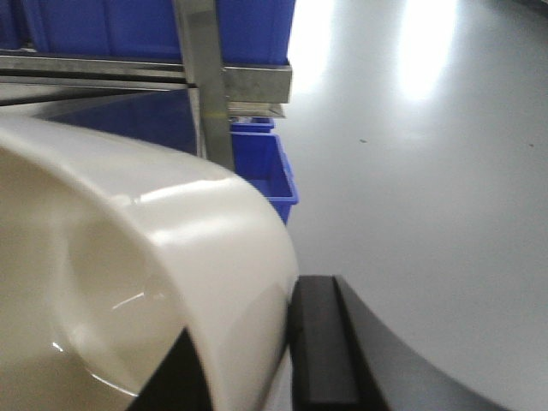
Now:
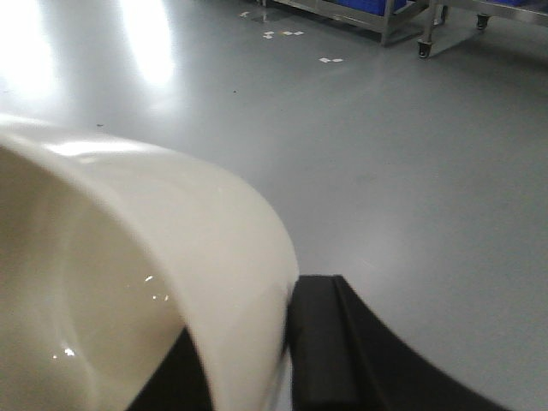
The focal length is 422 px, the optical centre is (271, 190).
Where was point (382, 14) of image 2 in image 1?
out of view
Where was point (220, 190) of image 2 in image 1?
moved
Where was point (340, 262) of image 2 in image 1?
[466, 339]
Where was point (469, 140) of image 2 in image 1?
out of view
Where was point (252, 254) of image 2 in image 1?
moved
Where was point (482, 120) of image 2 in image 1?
out of view
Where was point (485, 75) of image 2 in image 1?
out of view
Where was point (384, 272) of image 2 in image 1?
[521, 366]
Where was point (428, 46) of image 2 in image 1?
out of view
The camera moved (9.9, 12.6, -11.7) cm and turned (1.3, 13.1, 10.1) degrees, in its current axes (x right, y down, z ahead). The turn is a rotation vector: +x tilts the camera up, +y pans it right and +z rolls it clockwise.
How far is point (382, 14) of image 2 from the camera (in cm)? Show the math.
Match in image 1: out of view, so can't triangulate
Depth ≈ 270.3 cm
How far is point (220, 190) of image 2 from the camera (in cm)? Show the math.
Match in image 1: it moved, so can't triangulate
Depth ≈ 13.6 cm
